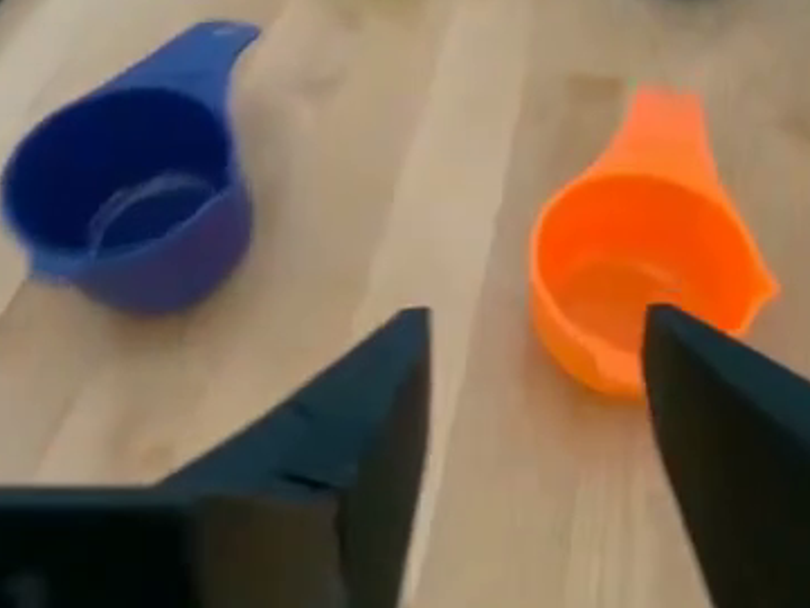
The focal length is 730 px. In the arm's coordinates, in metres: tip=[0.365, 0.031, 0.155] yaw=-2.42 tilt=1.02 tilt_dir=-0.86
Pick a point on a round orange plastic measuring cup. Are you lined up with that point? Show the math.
Round orange plastic measuring cup: at (640, 282)
Spot straight below the gripper: (498, 587)
Error right in the picture ≈ 0.059 m
Error up in the picture ≈ 0.113 m
Picture right, in the arm's axes = (cos(yaw), sin(yaw)) = (cos(-2.42), sin(-2.42)) = (-0.751, -0.661)
Picture up, in the arm's axes = (-sin(yaw), cos(yaw)) = (0.661, -0.751)
Move = error right × picture right + error up × picture up = 0.059 × (-0.751, -0.661) + 0.113 × (0.661, -0.751) = (0.030, -0.124) m
Goal = tip + move = (0.365, 0.031) + (0.030, -0.124) = (0.395, -0.093) m
Length of the move = √(0.030² + (-0.124)²) = 0.128 m
Lined up (within 0.02 m)? 0.128 ≥ 0.02, so no
